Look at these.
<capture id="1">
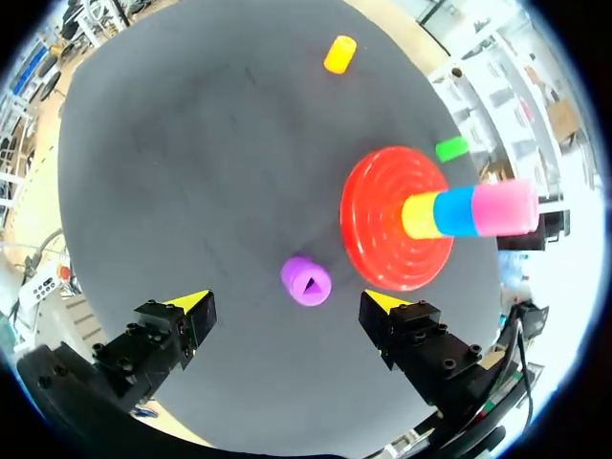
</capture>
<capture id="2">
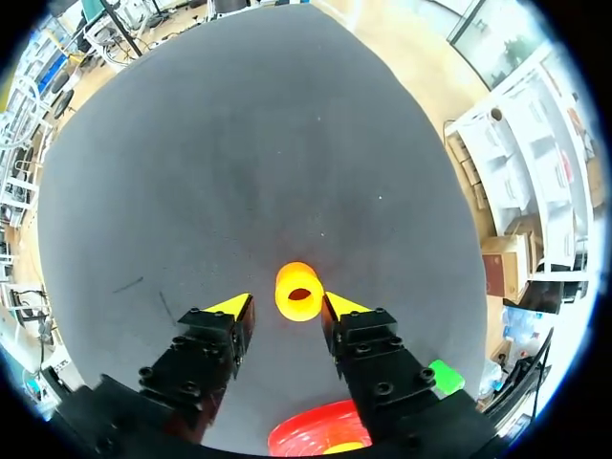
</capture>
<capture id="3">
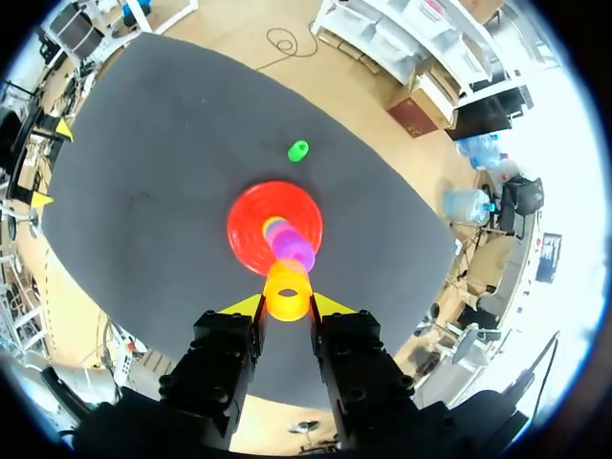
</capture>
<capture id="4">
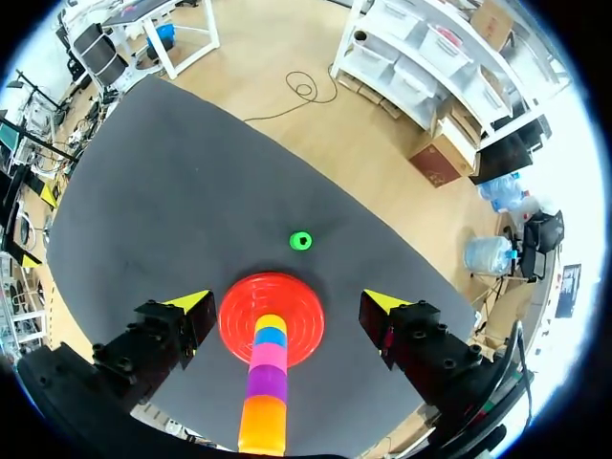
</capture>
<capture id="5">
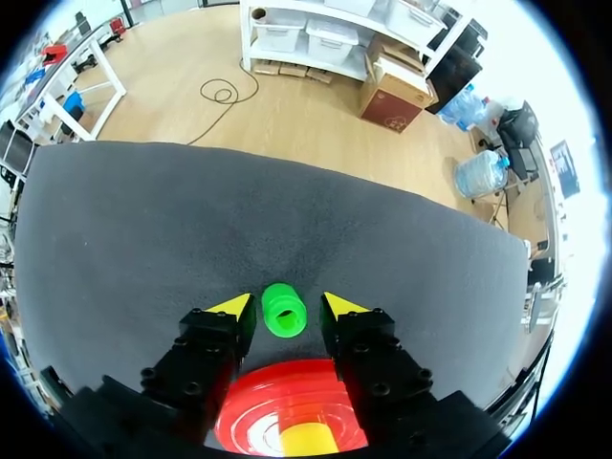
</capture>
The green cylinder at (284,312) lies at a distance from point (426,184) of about 1329 millimetres.
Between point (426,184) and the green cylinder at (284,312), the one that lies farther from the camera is point (426,184).
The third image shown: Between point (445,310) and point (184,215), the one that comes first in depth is point (184,215).
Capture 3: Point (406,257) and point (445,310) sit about 1919 millimetres from each other.
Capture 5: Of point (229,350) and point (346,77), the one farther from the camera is point (346,77).
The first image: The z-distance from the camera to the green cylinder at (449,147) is 216 millimetres.
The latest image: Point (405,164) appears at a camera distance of 1078 millimetres.
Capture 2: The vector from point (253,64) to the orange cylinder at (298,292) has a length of 237 millimetres.
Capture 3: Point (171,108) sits 310 millimetres from the camera.
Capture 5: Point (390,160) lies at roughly 1067 millimetres from the camera.
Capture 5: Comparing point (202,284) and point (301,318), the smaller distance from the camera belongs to point (301,318).
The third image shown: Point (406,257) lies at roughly 442 millimetres from the camera.
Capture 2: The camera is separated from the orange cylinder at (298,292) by 108 millimetres.
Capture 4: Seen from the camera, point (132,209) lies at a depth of 306 millimetres.
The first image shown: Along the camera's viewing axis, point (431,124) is 246 millimetres out.
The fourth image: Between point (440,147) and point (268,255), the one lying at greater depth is point (440,147).
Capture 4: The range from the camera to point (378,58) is 898 millimetres.
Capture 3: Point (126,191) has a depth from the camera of 307 millimetres.
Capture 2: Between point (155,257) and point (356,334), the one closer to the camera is point (356,334).
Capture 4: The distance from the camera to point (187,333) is 68 millimetres.
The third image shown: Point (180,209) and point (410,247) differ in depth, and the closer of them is point (180,209).
